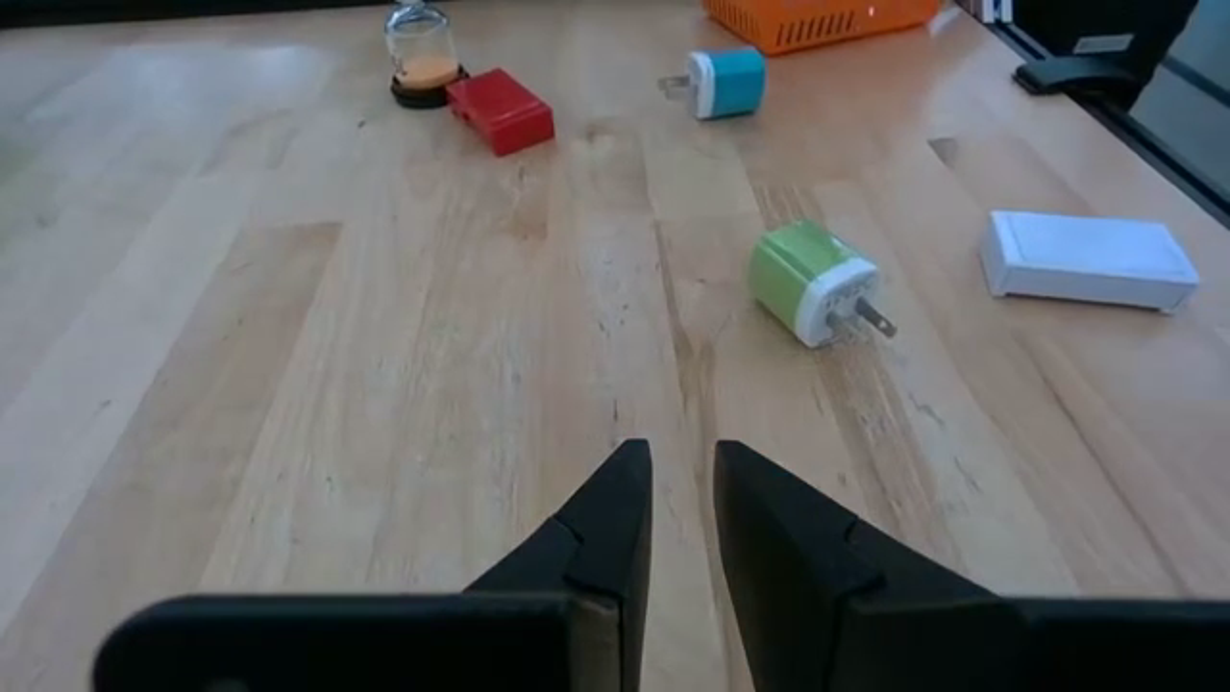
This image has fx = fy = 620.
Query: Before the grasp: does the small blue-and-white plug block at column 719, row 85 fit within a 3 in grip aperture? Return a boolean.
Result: true
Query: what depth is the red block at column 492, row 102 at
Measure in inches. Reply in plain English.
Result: In camera coordinates, the red block at column 492, row 102 has a depth of 12.5 in.
